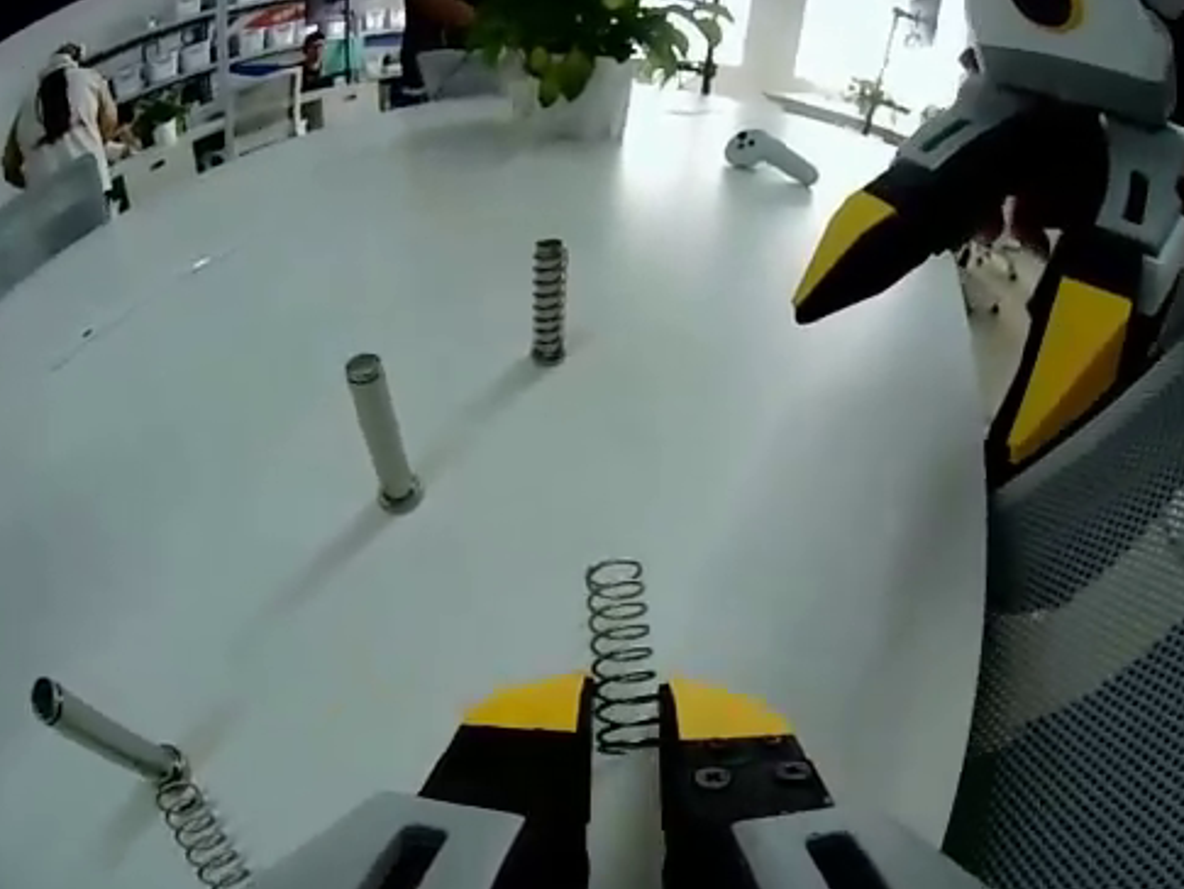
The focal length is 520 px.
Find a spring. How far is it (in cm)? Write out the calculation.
Location: (618, 614)
Endpoints: (590, 658), (654, 654)
Size in the image = √((654 − 590)² + (658 − 654)²) = 64 px
Actual size ≈ 1.8 cm
Depth = focal length × actual size ÷ size in the image = 520 × 1.8 ÷ 64 = 14.6 cm
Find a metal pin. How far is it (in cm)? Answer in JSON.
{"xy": [364, 372], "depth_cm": 13.3}
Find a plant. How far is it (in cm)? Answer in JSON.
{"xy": [560, 6], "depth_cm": 46.5}
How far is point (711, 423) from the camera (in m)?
0.219
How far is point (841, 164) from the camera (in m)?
0.810
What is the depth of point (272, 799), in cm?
8.8
